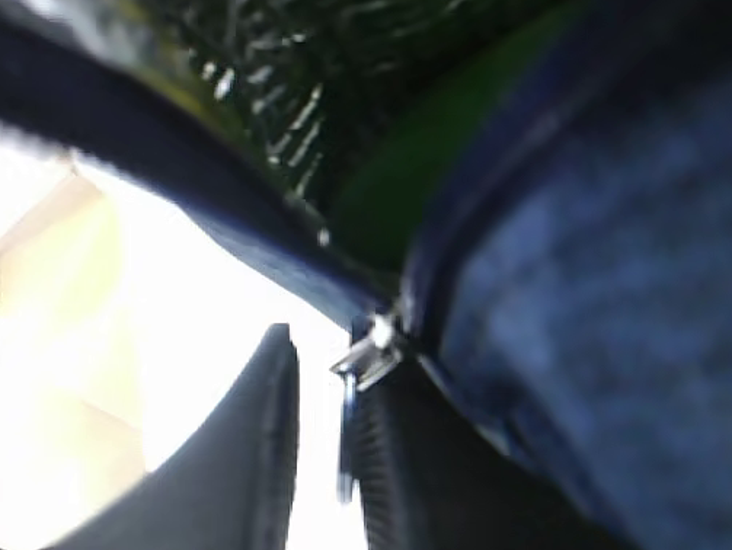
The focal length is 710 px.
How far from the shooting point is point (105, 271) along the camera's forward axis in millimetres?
1489

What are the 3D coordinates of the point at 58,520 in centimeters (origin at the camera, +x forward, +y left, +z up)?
(126.4, 53.4, -42.5)

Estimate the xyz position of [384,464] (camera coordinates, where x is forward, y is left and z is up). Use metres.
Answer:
(0.087, -0.002, -0.022)

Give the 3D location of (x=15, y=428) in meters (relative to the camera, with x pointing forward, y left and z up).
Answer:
(1.413, 0.690, -0.301)

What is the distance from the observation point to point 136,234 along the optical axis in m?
0.300

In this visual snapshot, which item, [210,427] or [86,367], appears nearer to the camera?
[210,427]

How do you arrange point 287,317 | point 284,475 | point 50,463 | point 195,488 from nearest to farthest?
point 195,488 < point 284,475 < point 287,317 < point 50,463

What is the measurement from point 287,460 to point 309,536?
0.383 feet

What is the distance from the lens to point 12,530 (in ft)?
4.273

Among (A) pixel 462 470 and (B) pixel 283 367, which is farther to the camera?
(B) pixel 283 367

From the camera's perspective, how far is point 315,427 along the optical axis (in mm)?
220

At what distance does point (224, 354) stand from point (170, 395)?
25 mm

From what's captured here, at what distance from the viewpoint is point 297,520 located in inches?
8.30

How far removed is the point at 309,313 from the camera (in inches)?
9.40

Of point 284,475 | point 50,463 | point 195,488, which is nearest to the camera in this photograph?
point 195,488

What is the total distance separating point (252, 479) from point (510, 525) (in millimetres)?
26

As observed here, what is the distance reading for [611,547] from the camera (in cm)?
6.5

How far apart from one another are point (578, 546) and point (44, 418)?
4.891 feet

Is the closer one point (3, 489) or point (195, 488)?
point (195, 488)

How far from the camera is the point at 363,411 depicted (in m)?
0.104

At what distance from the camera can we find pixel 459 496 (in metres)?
0.073

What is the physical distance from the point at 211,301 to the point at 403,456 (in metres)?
0.192

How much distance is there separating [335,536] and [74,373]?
1.327 meters
